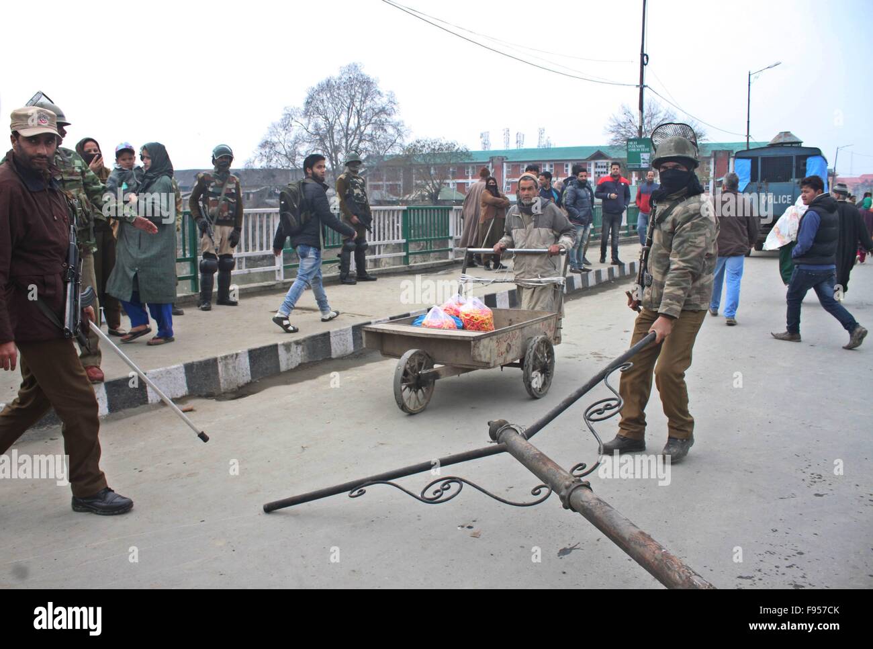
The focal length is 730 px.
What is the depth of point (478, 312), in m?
5.961
